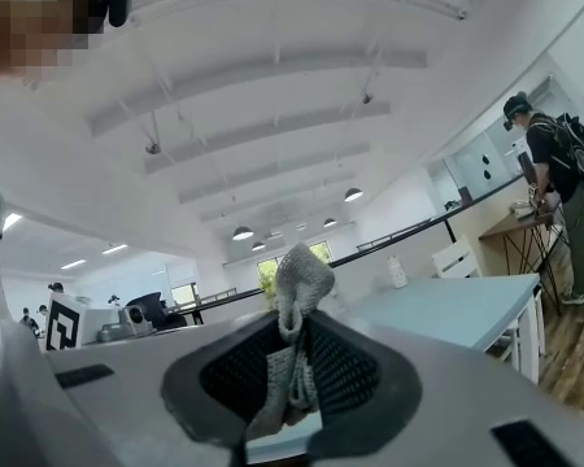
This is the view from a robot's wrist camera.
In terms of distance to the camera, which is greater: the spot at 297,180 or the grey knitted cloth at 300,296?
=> spot at 297,180
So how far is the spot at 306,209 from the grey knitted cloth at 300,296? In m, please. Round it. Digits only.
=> 6.6
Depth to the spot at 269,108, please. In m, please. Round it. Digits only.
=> 2.9
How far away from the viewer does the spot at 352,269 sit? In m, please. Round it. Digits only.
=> 1.1
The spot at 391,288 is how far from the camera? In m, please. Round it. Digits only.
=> 1.1
